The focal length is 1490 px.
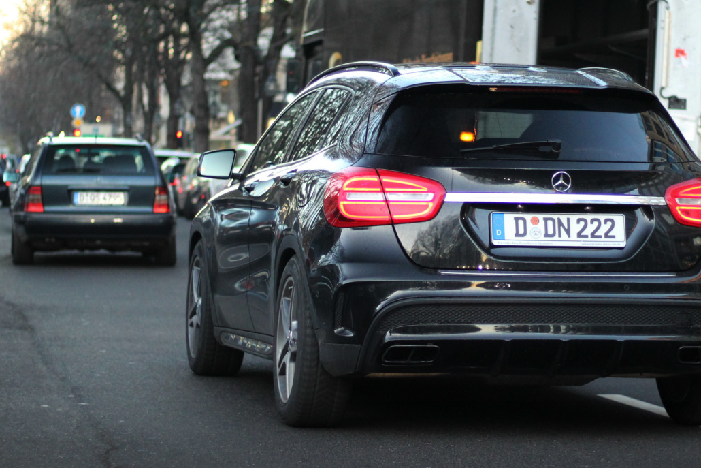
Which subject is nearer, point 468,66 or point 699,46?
point 468,66

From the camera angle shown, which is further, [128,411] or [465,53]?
[465,53]

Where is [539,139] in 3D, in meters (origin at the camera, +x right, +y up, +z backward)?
(0.79, 0.39, -6.21)

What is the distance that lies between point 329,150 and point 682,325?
1712mm

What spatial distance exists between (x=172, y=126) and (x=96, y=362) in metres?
54.9

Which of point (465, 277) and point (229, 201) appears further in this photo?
point (229, 201)

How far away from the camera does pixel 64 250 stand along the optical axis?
1891 cm

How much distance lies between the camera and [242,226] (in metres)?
7.60

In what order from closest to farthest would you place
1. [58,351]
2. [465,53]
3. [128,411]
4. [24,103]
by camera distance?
1. [128,411]
2. [58,351]
3. [465,53]
4. [24,103]

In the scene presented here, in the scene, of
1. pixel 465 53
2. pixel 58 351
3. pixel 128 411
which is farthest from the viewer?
pixel 465 53

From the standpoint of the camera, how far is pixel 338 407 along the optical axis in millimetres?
6402

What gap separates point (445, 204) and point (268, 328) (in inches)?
58.1

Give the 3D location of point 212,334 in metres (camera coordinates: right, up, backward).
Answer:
(-0.77, -0.56, -8.31)

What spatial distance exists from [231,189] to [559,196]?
2614 millimetres

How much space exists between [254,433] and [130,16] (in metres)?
37.4

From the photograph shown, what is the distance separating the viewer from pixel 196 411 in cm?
709

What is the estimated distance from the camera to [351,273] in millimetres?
5961

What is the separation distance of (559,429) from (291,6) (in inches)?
1175

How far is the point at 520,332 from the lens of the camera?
19.5 feet

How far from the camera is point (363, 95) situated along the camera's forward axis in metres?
6.60

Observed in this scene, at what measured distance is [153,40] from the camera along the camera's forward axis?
4614 cm

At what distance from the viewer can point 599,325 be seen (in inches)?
235

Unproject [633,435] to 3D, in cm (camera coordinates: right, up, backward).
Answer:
(123, -88, -647)
